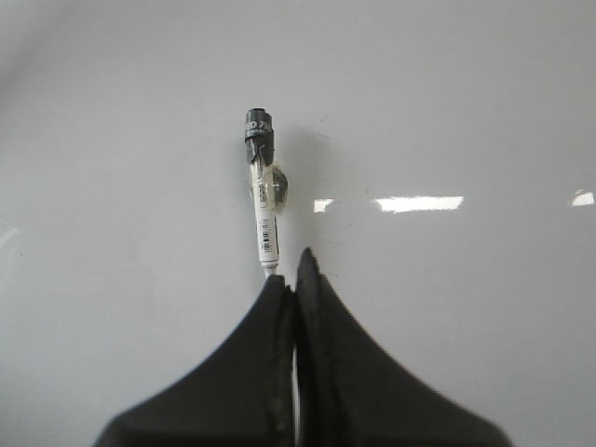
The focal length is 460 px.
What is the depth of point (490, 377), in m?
0.351
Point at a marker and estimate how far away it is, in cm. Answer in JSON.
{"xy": [257, 130], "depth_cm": 29.3}
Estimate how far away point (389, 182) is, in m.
0.362
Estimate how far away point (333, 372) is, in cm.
7.4
